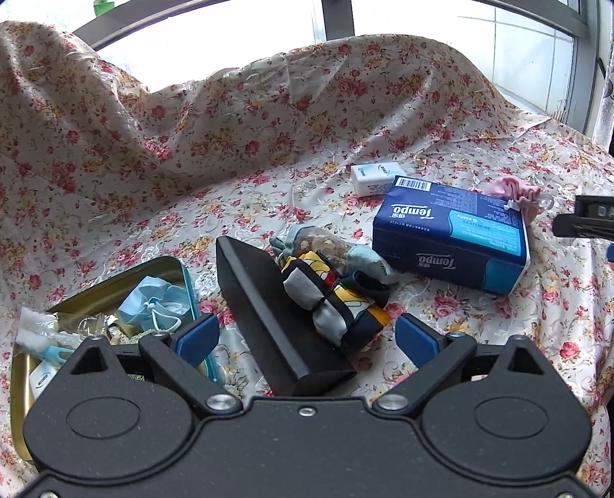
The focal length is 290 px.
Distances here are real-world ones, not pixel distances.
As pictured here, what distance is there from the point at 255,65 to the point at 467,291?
460 mm

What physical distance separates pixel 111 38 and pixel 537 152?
3.270ft

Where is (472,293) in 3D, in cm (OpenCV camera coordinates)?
(16.3, 4.4, 25.1)

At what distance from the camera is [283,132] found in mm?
459

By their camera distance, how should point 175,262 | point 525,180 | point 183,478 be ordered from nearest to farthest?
point 183,478, point 175,262, point 525,180

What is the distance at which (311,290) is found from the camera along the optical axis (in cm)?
21.8

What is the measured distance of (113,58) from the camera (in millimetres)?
503

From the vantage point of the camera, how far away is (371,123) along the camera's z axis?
1.508 ft

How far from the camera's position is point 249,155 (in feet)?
1.552

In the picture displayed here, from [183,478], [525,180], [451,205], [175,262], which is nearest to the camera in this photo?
[183,478]

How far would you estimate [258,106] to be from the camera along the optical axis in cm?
43.1

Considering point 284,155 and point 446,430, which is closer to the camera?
point 446,430

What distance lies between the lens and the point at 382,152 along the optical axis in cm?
44.6

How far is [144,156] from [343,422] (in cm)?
47.8

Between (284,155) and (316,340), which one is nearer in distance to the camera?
(316,340)

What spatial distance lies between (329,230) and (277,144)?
211 mm

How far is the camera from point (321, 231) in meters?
0.276

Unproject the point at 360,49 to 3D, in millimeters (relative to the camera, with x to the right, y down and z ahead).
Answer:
(92, -349, 415)

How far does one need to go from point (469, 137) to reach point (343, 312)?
1.489 ft

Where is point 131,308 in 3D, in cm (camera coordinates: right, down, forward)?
(-17.4, 5.9, 24.6)

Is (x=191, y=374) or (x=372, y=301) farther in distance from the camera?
(x=372, y=301)

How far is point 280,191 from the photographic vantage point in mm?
422

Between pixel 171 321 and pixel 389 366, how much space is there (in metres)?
0.189
